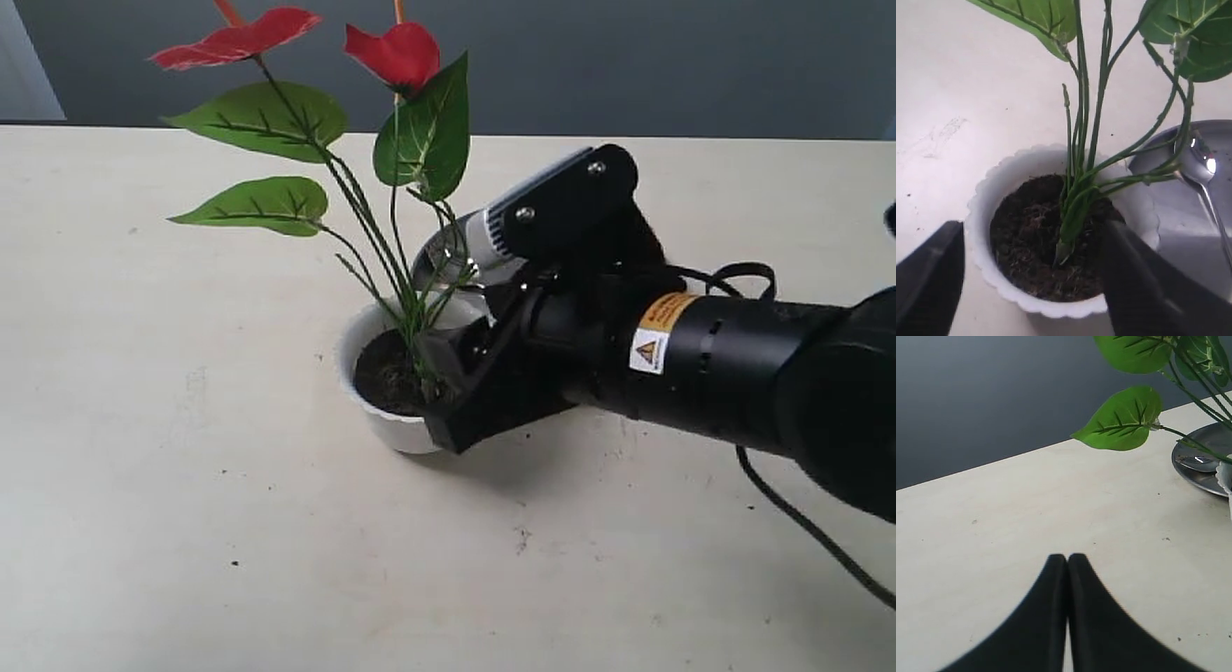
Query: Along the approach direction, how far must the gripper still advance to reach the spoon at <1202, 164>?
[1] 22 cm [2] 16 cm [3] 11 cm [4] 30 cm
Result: [1]
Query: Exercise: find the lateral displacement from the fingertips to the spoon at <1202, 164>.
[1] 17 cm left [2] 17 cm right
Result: [2]
